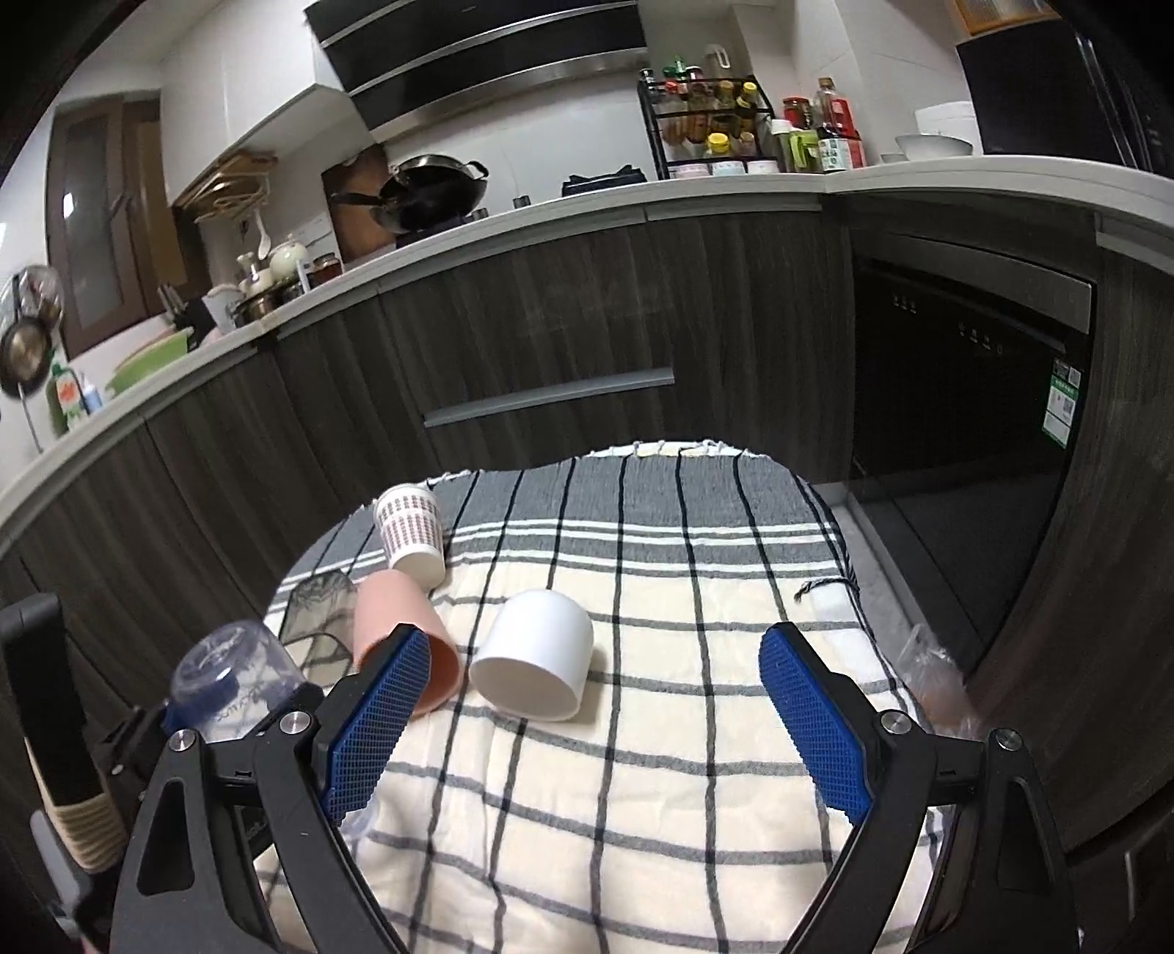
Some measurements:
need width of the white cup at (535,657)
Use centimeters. Something like 6.3 cm.
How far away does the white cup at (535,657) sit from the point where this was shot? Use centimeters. Depth: 23.2 cm.
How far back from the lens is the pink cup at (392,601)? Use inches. The camera is 11.4 in from the pink cup at (392,601).
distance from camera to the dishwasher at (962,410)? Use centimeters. 47.2 cm from the camera.
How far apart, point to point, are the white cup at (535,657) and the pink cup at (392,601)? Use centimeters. approx 12.4 cm
